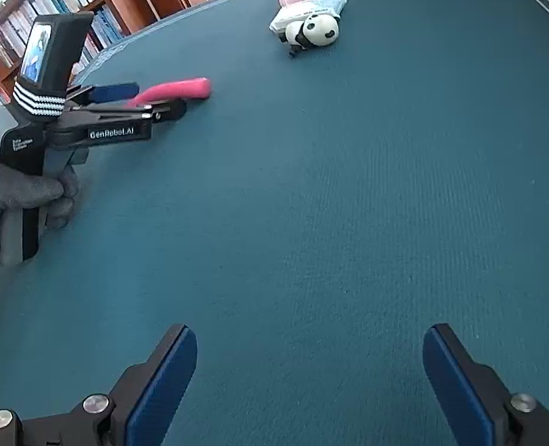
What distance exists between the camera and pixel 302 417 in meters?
0.133

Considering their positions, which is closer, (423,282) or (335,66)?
(423,282)

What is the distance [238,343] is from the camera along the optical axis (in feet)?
0.541

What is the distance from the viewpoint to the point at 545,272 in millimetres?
124

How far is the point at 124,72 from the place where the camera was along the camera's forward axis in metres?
0.483

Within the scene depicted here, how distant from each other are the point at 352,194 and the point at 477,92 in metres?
0.116

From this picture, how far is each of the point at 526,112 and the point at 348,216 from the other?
134 millimetres

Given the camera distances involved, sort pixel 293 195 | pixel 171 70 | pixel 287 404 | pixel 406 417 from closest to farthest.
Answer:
pixel 406 417, pixel 287 404, pixel 293 195, pixel 171 70

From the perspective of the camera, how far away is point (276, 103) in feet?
0.895

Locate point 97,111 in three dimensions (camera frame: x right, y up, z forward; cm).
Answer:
(-14.6, 9.1, 26.1)

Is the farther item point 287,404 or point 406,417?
point 287,404

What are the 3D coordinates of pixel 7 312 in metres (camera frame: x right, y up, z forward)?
(-0.253, -0.080, 0.264)

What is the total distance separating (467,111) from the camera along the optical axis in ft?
0.639

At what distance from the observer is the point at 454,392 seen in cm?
7.8

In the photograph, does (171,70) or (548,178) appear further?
(171,70)

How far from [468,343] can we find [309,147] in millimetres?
151

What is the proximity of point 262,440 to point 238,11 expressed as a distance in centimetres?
51.0

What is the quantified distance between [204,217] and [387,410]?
155 mm

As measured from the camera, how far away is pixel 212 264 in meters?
0.200

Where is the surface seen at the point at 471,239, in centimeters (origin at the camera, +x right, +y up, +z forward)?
(9.0, -0.7, 14.9)

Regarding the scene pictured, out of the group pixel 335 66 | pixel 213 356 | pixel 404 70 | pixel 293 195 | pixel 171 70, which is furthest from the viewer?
pixel 171 70

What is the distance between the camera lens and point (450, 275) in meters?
0.143

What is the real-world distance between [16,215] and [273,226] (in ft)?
0.757
